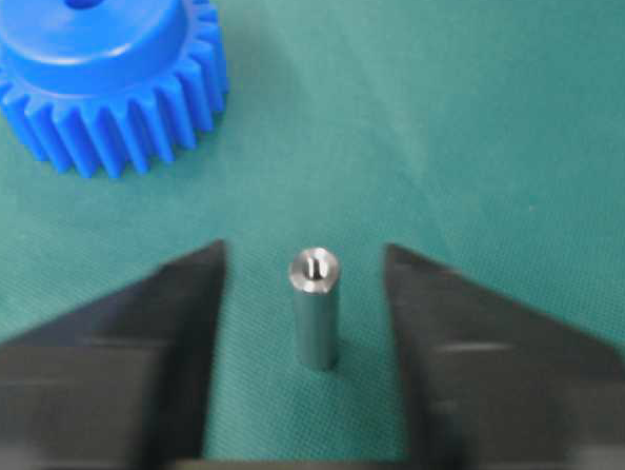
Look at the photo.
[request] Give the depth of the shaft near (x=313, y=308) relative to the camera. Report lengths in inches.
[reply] approx. 6.2 inches
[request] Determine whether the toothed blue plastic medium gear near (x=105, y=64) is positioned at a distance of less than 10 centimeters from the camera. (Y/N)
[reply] N
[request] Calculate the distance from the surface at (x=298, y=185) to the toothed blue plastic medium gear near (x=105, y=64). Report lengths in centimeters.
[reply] approx. 7.0 centimeters
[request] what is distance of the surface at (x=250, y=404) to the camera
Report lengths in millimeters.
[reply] approx. 186 millimeters
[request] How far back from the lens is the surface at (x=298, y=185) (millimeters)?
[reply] approx. 225 millimeters
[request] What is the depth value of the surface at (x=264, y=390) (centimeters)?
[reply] approx. 18.8 centimeters
